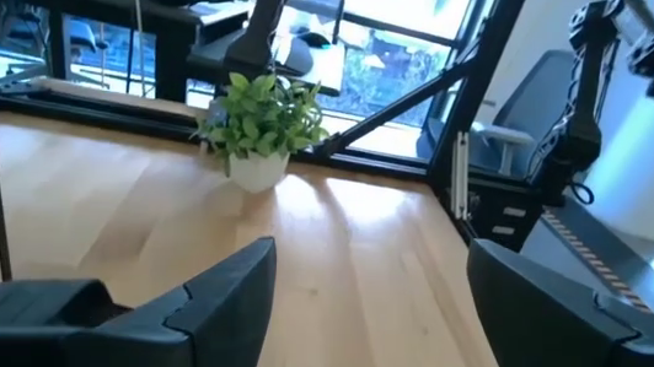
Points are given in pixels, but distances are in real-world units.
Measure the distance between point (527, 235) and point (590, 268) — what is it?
2.16 meters

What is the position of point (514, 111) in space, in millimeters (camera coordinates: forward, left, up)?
(2025, -959, 371)

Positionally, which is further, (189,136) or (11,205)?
(189,136)

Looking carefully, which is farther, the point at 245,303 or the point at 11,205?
the point at 11,205

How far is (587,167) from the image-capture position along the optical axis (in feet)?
2.50

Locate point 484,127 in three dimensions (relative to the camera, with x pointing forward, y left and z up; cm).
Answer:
(170.4, -67.8, 24.3)

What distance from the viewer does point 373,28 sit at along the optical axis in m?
3.19

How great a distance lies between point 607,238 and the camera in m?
2.98

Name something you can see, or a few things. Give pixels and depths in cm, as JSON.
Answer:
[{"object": "potted plant", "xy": [260, 123], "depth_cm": 50.7}]

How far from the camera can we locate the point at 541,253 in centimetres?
254.9

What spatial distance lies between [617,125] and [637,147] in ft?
0.72

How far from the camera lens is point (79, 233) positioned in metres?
0.42

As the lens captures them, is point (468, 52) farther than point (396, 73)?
No

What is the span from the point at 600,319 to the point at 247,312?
6.3 cm

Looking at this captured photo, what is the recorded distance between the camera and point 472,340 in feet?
1.39

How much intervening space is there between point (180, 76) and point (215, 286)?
3.277 ft

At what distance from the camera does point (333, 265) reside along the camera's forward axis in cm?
48.1

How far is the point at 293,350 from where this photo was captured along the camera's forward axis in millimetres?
360
